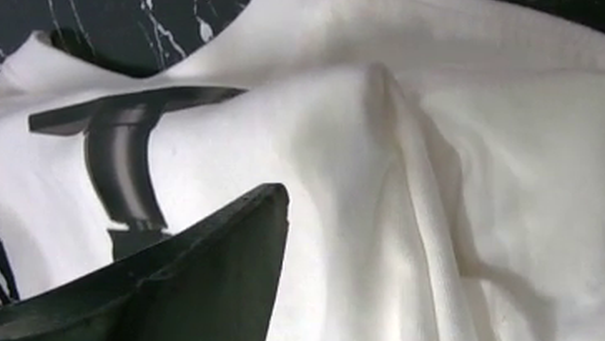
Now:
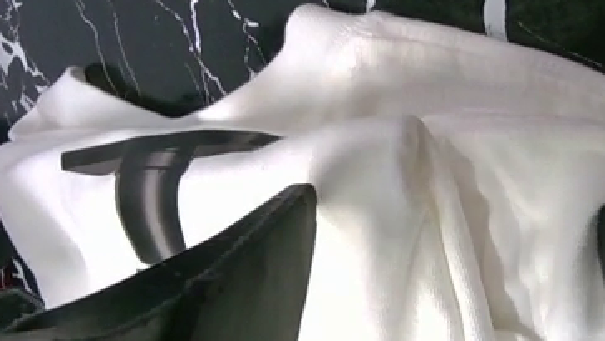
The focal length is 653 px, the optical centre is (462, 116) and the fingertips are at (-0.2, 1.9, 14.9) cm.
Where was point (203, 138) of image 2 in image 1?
[172, 94]
